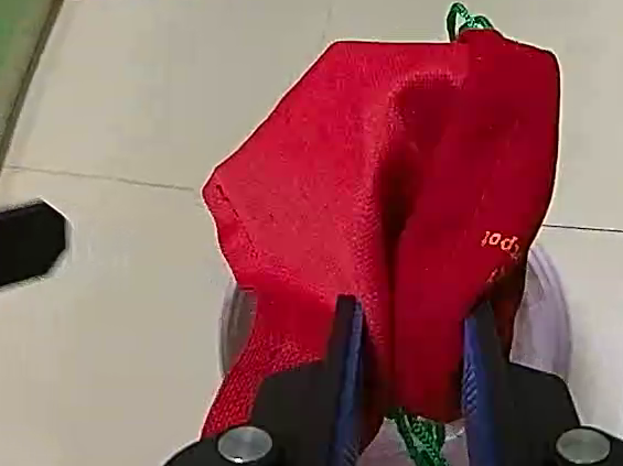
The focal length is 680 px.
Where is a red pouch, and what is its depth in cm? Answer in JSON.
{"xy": [407, 209], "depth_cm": 12.1}
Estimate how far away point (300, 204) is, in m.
0.126
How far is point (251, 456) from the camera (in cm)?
7.7
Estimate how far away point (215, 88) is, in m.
0.822
